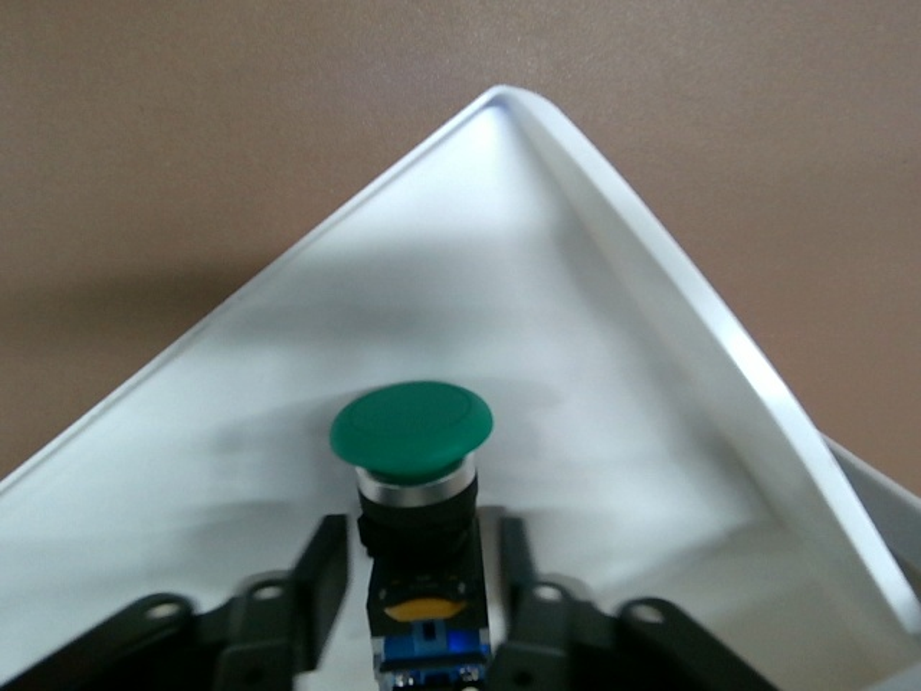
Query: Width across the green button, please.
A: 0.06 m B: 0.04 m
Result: B
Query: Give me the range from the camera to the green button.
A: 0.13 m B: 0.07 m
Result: A
